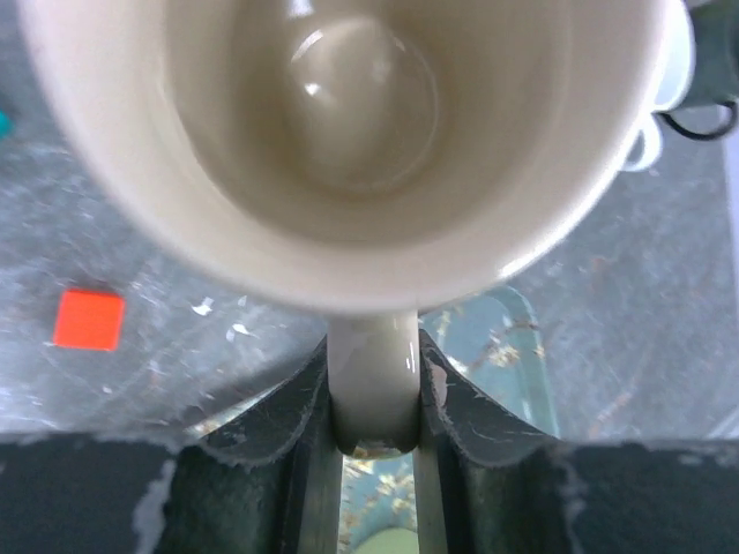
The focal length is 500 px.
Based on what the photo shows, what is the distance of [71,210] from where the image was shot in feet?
0.821

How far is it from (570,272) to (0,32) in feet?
1.383

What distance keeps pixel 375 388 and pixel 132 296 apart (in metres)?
0.205

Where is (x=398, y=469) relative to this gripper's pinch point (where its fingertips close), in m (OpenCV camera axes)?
(0.018, 0.117, 0.202)

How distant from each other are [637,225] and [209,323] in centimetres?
41.8

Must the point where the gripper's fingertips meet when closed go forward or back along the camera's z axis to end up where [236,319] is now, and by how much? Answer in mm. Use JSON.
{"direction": "forward", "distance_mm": 146}

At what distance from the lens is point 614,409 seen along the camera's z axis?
48.7 centimetres

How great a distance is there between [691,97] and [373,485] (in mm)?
428

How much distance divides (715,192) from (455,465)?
640 mm

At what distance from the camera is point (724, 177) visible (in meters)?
0.567

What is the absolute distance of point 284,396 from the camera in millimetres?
95

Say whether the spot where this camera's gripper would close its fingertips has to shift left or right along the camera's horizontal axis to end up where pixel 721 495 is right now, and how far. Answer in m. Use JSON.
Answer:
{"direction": "right", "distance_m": 0.020}

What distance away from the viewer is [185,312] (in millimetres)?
280

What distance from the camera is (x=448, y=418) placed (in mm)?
83

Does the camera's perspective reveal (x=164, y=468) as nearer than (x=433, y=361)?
Yes

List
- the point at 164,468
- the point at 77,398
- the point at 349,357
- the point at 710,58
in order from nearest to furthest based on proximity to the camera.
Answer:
the point at 164,468
the point at 349,357
the point at 77,398
the point at 710,58

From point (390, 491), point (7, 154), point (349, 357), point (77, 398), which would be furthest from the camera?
point (390, 491)

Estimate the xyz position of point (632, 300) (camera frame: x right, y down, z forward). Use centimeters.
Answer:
(26.4, 2.4, 49.1)

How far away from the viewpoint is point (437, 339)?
363 mm

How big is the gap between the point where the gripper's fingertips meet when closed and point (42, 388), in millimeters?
195

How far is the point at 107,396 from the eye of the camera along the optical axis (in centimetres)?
26.4

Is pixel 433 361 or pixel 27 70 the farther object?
pixel 27 70

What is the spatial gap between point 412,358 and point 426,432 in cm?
1.8

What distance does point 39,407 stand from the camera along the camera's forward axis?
249mm

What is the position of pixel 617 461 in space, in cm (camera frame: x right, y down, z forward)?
(1.6, 1.2, 3.2)

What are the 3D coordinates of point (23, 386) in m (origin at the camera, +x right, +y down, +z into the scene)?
(-0.168, 0.053, 0.245)
